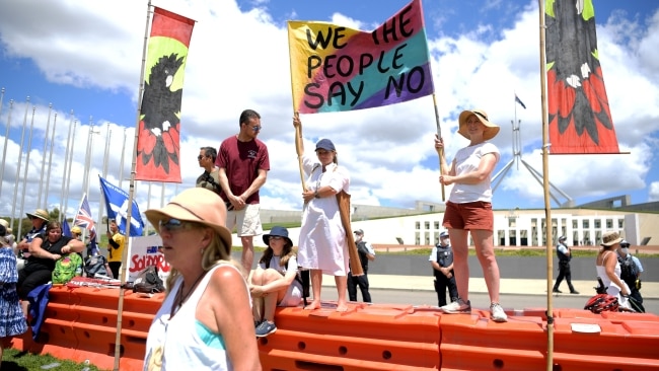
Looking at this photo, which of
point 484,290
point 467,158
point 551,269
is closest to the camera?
point 551,269

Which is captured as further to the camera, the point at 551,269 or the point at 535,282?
the point at 535,282

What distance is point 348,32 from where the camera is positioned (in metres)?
5.69

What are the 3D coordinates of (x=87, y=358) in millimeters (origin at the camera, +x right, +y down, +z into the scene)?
(-3067, 2192, 5742)

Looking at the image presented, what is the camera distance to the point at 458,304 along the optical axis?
14.4 feet

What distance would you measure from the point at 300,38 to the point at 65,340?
5.14 meters

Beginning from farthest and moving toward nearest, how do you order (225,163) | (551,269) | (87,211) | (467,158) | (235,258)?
(87,211)
(225,163)
(467,158)
(551,269)
(235,258)

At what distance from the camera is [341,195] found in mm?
4949

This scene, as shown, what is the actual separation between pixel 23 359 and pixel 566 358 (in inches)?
252

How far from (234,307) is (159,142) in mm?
4413

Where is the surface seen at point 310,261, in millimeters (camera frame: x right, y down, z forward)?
(-200, 803, 4816)

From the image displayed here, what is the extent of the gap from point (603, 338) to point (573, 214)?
52330 millimetres

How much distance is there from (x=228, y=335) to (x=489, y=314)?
122 inches

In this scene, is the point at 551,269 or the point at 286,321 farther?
the point at 286,321

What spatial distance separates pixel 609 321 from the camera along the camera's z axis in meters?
3.89

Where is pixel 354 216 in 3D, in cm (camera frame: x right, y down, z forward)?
(365, 455, 6656)

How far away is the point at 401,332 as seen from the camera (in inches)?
156

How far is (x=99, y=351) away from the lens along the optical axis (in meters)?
5.70

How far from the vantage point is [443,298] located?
9664 mm

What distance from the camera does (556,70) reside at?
163 inches

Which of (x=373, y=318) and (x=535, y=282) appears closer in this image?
(x=373, y=318)

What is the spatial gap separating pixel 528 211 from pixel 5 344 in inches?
2098

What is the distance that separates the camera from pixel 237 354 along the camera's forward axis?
1809mm
